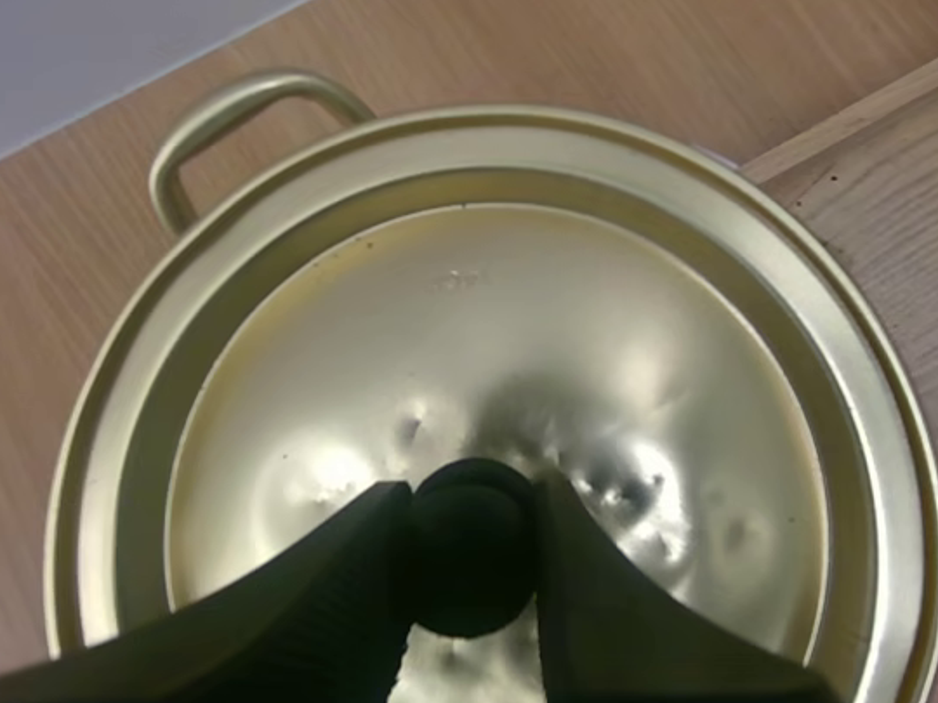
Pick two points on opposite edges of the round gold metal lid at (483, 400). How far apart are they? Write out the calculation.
Real size: about 16.5 cm
Edge pixels: (103, 354), (929, 455)
Size in the image = sqrt((929 - 103)^2 + (455 - 354)^2) = 832 px
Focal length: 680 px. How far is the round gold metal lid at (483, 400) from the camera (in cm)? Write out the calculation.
Distance from the camera = focal length * real size / size in the image = 680 * 16.5 / 832 = 13.5 cm
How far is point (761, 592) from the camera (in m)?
0.135
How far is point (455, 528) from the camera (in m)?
0.114
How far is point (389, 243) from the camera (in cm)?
14.5
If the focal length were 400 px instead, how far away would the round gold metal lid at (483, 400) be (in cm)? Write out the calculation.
Distance from the camera = focal length * real size / size in the image = 400 * 16.5 / 832 = 7.9 cm
